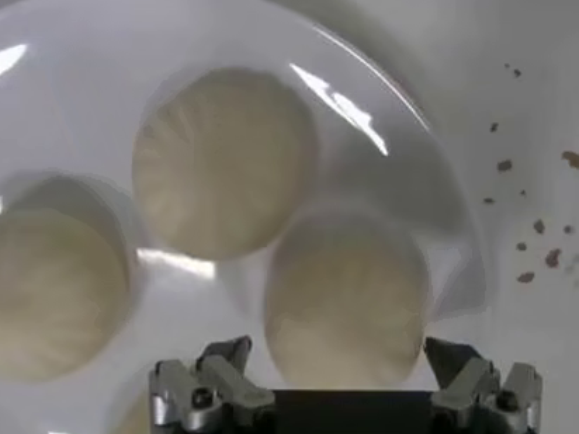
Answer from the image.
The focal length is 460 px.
Prompt: Can the hand, opened 5 centimetres, get around the steamed bun near (x=225, y=145)? (yes/no)
Response: no

Prompt: What's the depth to the plate? A rough figure will do. Answer in a sentence.
Response: Along the camera's viewing axis, the plate is 21 centimetres out.

